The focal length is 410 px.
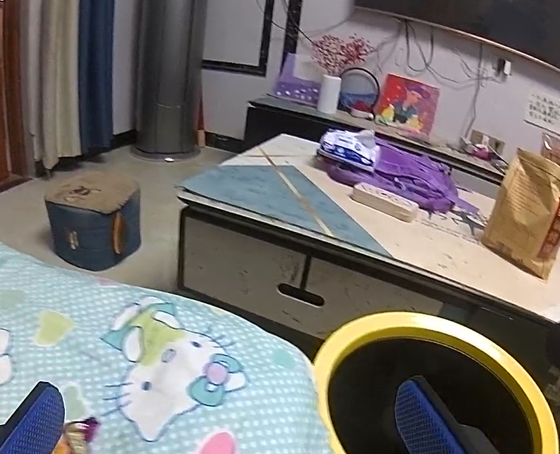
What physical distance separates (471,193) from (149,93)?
1.801 m

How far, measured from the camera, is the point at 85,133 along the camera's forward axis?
1.962 meters

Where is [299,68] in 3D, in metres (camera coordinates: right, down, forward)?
(0.130, -0.908, 2.215)

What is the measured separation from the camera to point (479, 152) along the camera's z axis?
189.6cm

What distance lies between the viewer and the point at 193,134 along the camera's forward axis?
2.440m

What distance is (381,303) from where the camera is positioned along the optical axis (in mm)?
797

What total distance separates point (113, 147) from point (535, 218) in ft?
7.521

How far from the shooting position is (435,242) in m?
0.851

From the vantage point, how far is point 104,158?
87.86 inches

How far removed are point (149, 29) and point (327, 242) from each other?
189.6 cm

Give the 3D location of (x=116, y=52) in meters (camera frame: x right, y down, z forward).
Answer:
(-0.908, -1.051, 2.099)

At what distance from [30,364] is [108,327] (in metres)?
0.065

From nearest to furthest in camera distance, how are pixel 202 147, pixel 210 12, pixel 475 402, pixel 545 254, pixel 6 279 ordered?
pixel 6 279
pixel 475 402
pixel 545 254
pixel 210 12
pixel 202 147

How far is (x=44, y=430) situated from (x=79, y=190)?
1.323 meters

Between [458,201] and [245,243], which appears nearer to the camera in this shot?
[245,243]

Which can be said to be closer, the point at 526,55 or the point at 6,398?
the point at 6,398

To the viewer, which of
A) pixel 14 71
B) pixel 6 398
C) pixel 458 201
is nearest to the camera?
pixel 6 398

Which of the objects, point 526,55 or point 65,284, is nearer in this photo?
point 65,284

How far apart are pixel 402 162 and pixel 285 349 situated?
96.2 cm

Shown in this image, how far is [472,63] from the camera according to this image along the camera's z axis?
6.113ft

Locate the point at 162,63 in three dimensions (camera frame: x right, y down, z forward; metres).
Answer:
(-0.630, -0.941, 2.114)

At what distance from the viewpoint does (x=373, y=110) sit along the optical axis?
6.880ft

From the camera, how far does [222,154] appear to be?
100.20 inches
